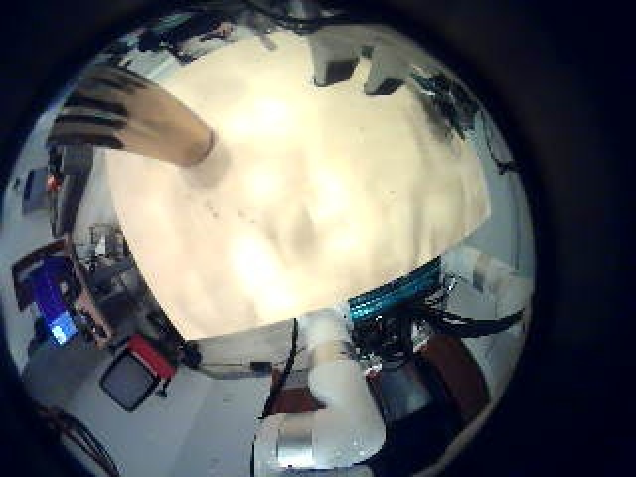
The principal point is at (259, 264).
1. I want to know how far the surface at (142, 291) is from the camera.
133 centimeters
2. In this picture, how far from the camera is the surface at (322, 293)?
29 centimeters
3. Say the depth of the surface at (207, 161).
24 centimeters
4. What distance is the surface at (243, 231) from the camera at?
28 centimeters
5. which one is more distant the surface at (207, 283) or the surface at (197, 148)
the surface at (207, 283)
